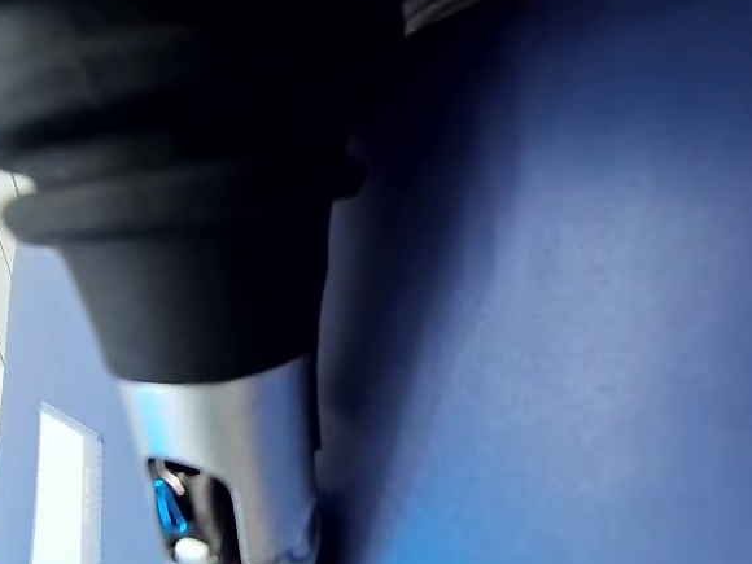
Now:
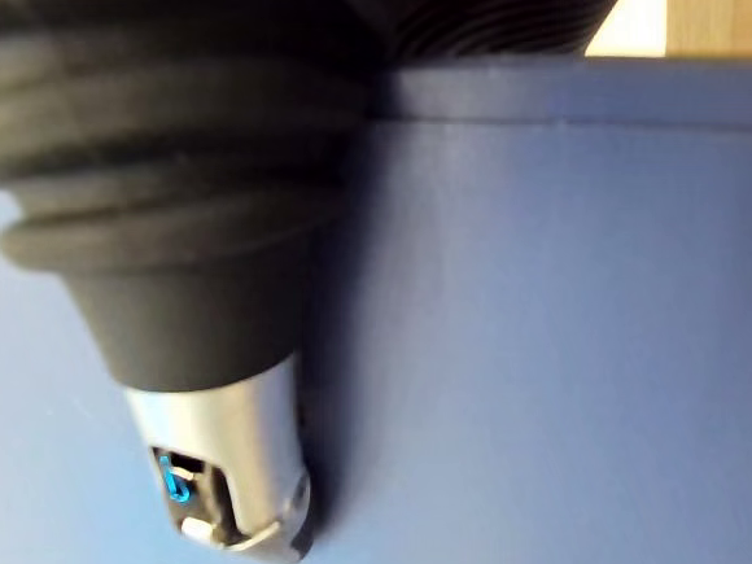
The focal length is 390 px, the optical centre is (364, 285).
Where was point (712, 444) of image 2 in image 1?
out of view
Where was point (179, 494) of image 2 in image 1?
on the gripper
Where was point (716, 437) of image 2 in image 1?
out of view
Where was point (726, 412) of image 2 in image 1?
out of view
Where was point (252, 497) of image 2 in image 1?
moved
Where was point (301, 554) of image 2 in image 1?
out of view
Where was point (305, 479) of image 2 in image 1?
on the gripper
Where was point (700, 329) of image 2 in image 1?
out of view
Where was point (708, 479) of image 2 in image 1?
out of view
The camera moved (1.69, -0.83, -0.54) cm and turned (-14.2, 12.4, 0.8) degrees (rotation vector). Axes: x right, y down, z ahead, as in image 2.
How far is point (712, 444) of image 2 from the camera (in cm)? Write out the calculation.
In image 1: out of view, so can't triangulate
Depth by eye: about 7.6 cm
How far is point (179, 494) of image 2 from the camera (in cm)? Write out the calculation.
In image 1: it moves with the camera, so can't triangulate
Depth by eye: about 9.6 cm
